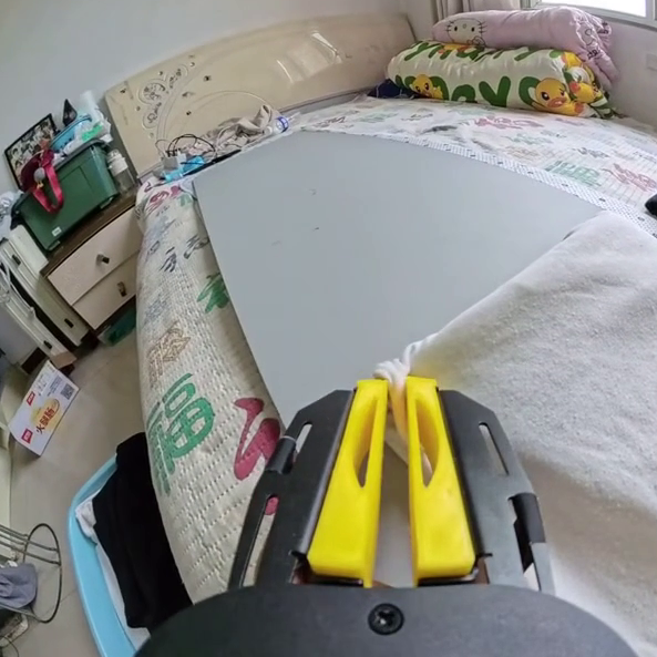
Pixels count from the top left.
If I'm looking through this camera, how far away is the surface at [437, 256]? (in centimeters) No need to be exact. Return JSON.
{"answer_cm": 37}
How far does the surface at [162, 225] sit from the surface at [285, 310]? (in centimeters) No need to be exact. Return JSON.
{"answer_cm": 86}
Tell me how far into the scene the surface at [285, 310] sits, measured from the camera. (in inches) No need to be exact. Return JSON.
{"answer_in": 15}
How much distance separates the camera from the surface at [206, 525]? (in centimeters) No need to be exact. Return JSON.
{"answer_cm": 24}
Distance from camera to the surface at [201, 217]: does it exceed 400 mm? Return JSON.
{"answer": true}
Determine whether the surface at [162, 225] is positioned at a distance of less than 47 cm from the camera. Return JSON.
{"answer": false}
